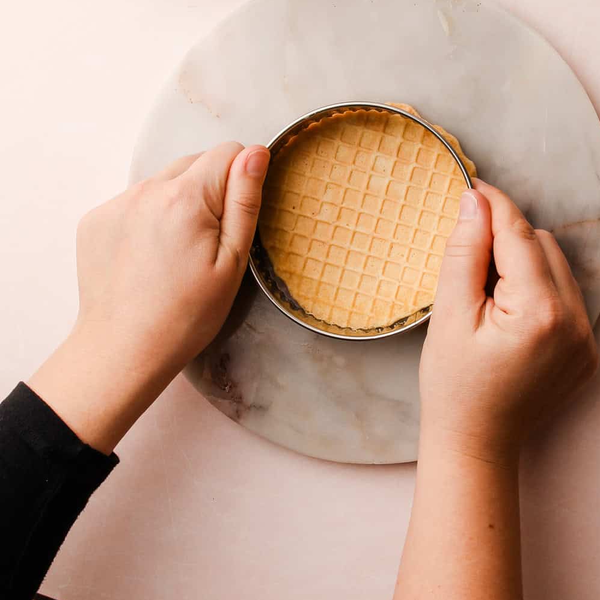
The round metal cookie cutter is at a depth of 0.483 m.
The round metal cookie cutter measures 0.103 m across.
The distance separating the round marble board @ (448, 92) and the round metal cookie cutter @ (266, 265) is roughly 0.116 m.
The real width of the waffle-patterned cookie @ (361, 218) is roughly 0.098 m.
